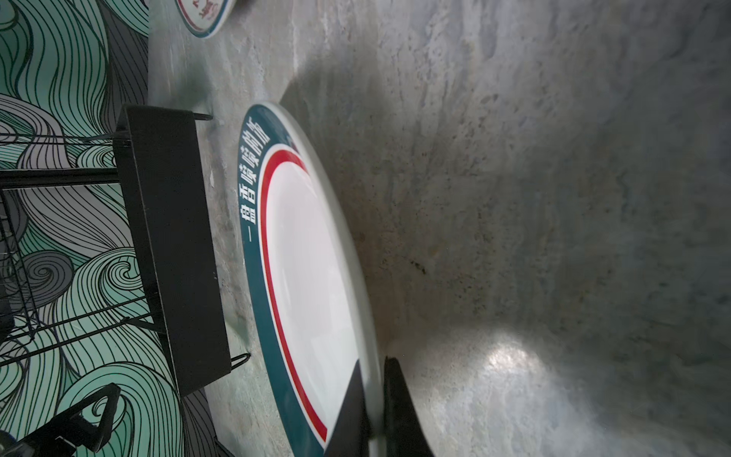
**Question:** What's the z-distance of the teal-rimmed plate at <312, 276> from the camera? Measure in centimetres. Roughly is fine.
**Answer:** Roughly 15 centimetres from the viewpoint.

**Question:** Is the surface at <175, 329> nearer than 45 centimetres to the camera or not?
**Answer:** yes

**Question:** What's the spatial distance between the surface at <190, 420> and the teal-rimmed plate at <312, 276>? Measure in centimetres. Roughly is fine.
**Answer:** About 81 centimetres apart.

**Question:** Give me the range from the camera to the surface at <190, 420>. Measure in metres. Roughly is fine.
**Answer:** The surface at <190, 420> sits about 0.66 metres away.

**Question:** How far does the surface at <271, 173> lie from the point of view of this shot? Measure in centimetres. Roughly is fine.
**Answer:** Its depth is about 16 centimetres.

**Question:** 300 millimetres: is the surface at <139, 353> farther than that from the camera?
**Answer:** yes

